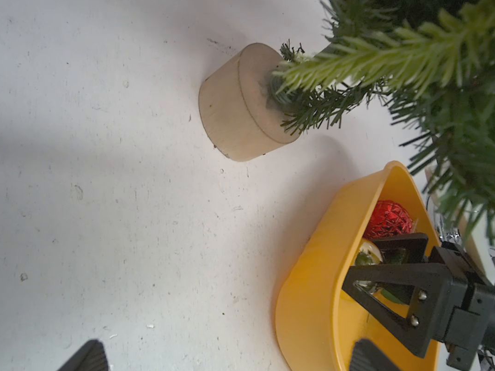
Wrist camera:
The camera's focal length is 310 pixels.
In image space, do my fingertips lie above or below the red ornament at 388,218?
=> The fingertips appear below the red ornament at 388,218 in the frame.
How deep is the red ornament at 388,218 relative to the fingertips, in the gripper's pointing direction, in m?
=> About 0.219m, forward only.
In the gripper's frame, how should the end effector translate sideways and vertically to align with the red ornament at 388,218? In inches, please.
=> Move 8.1in to the right and 4.5in down.
